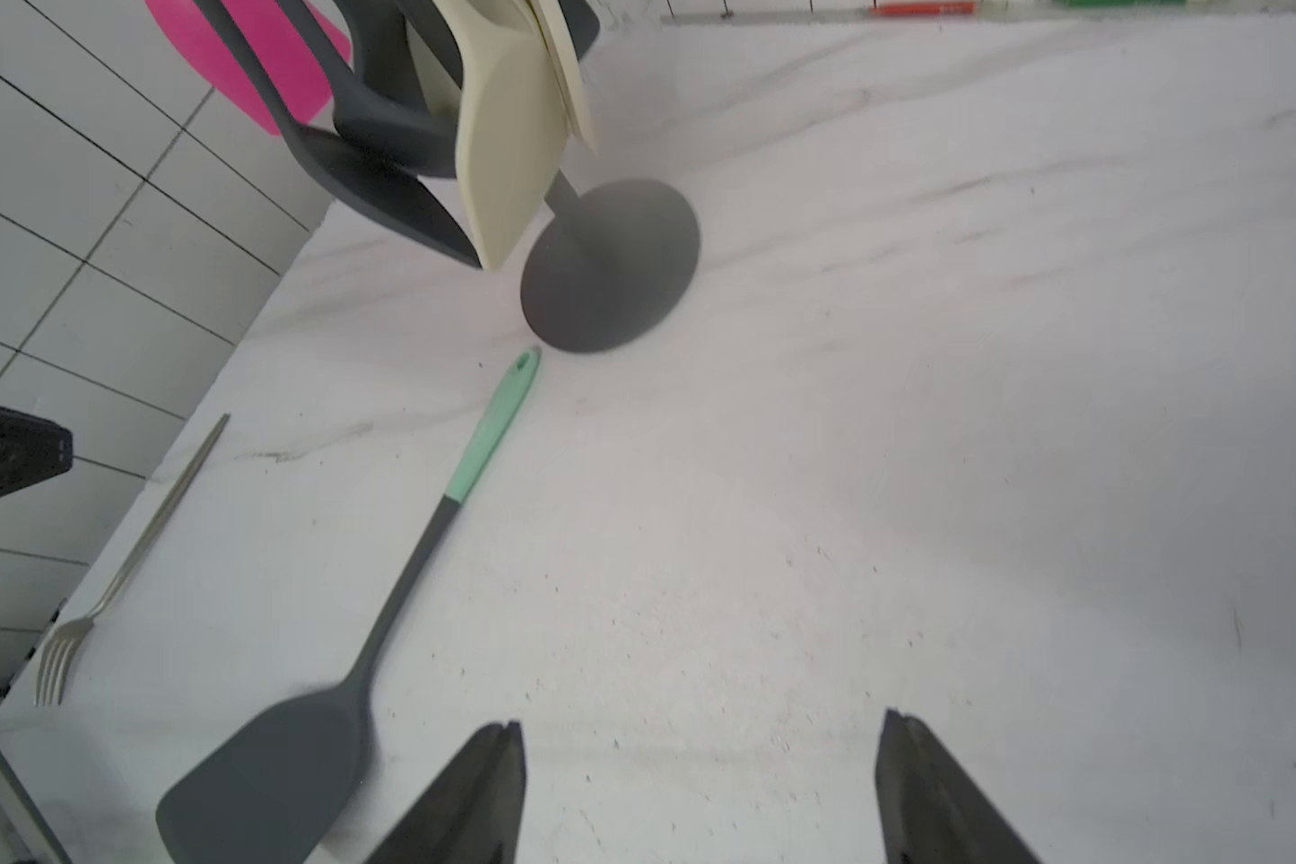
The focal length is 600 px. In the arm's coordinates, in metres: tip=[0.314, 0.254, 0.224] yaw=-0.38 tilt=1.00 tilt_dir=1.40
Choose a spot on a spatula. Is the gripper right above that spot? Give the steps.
Spatula: pixel (248, 812)
Going straight down, the gripper lands at: (842, 763)
Offset right in the image ≈ -0.314 m
Offset up in the image ≈ -0.023 m
Image right, in the arm's axes = (cos(yaw), sin(yaw)) = (cos(-0.38), sin(-0.38)) = (0.929, -0.371)
Image up, in the arm's axes = (-sin(yaw), cos(yaw)) = (0.371, 0.929)
Move = offset right × image right + offset up × image up = -0.314 × (0.929, -0.371) + (-0.023) × (0.371, 0.929) = (-0.300, 0.095) m
New position = tip + move = (0.314, 0.254) + (-0.300, 0.095) = (0.014, 0.349) m
Distance to move = √((-0.300)² + 0.095²) = 0.315 m
Lined up (within 0.02 m)? 0.315 ≥ 0.02, so no
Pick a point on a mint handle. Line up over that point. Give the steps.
Mint handle: pixel (512, 390)
Going straight down, the gripper lands at: (842, 763)
Offset right in the image ≈ -0.199 m
Offset up in the image ≈ 0.210 m
Image right, in the arm's axes = (cos(yaw), sin(yaw)) = (cos(-0.38), sin(-0.38)) = (0.929, -0.371)
Image up, in the arm's axes = (-sin(yaw), cos(yaw)) = (0.371, 0.929)
Move = offset right × image right + offset up × image up = -0.199 × (0.929, -0.371) + 0.210 × (0.371, 0.929) = (-0.107, 0.269) m
New position = tip + move = (0.314, 0.254) + (-0.107, 0.269) = (0.207, 0.523) m
Distance to move = √((-0.107)² + 0.269²) = 0.289 m
Lined up already (within 0.02 m)? 0.289 ≥ 0.02, so no
